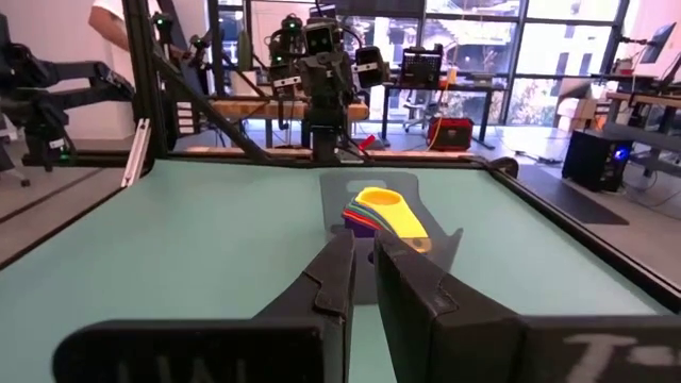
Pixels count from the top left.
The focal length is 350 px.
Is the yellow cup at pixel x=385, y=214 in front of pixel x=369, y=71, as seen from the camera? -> Yes
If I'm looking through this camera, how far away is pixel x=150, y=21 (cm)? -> ~69.6 centimetres
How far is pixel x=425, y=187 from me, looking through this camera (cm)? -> ~67.1 centimetres
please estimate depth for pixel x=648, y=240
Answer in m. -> ~2.200 metres
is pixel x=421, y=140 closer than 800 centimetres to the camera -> Yes
